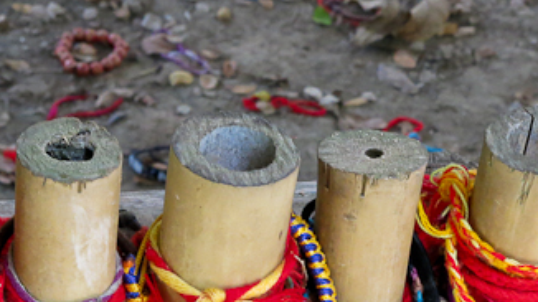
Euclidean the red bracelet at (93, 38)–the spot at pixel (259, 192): 125.2 cm.
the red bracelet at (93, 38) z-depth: 183.0 cm.
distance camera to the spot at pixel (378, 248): 67.1 cm.
